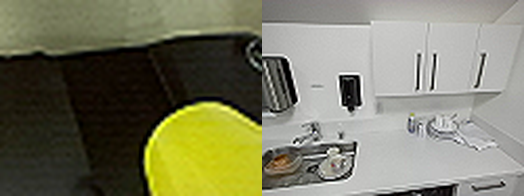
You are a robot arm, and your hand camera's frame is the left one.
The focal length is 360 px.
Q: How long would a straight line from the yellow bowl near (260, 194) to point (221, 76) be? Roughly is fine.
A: 50 cm
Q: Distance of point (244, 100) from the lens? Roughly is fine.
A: 61 cm
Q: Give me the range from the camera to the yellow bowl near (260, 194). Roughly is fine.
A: 13 cm
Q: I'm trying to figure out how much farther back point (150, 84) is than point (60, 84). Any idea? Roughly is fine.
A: 11 cm
